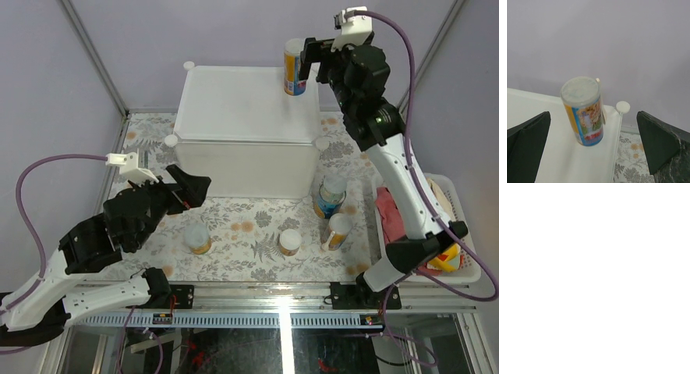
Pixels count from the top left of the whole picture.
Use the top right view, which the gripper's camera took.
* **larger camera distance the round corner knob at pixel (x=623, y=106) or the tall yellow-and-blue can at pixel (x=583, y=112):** the round corner knob
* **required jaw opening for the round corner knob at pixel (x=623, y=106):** 3.5 cm
